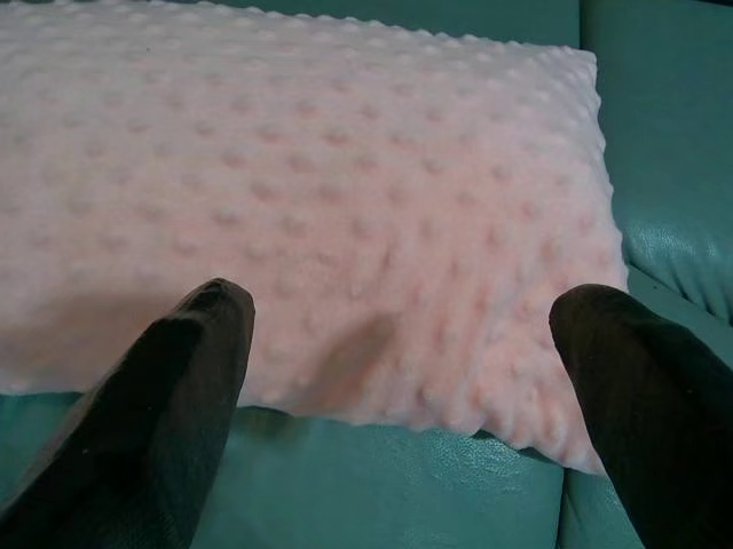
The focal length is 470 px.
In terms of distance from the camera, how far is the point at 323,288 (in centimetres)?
18.1

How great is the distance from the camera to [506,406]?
0.624 feet

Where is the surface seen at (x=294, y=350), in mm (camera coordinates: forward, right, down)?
(182, -29, 32)

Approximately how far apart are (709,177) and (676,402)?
0.353 metres

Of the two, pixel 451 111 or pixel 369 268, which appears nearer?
pixel 369 268

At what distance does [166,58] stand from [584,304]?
218mm

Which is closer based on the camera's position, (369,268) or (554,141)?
(369,268)

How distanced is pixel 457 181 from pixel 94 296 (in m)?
0.153

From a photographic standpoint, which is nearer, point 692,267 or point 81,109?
point 81,109

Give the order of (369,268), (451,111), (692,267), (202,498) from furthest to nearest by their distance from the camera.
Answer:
(692,267) > (451,111) > (369,268) > (202,498)

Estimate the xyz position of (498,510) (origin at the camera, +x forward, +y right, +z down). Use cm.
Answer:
(23.5, 6.7, 12.3)

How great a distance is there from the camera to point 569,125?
0.229 m

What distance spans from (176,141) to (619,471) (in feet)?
0.633

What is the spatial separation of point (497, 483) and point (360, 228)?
15.4 centimetres

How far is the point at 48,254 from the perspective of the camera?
0.180 meters

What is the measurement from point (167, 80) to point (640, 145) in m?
0.327

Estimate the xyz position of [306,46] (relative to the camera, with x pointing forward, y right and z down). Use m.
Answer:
(0.236, -0.031, -0.114)

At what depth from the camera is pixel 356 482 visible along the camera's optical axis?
23.4cm

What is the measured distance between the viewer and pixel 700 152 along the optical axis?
34.8 cm

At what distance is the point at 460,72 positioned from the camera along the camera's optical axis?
0.237 metres

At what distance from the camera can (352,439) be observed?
0.240 metres

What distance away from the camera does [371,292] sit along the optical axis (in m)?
0.181

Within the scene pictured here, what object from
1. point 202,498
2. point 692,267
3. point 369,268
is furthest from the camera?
point 692,267
